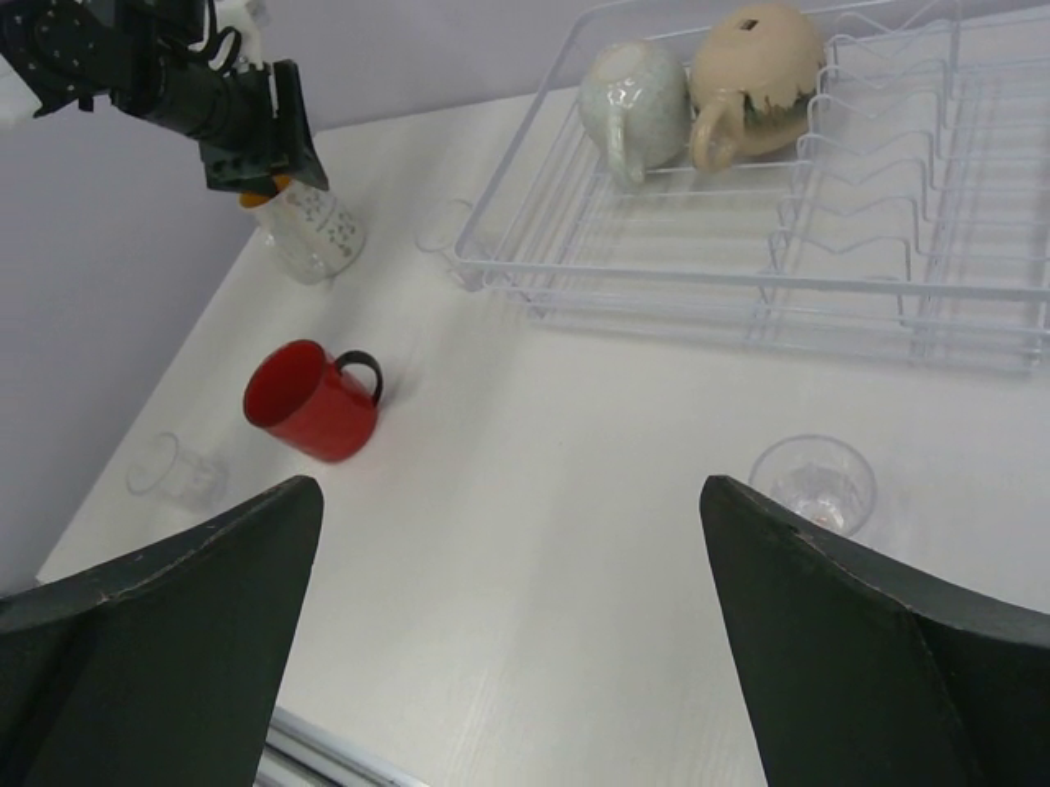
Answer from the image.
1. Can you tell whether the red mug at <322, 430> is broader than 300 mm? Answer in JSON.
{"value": false}
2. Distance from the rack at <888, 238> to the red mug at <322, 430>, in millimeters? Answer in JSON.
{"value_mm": 479}
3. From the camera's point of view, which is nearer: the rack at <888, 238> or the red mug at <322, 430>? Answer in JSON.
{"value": "rack"}
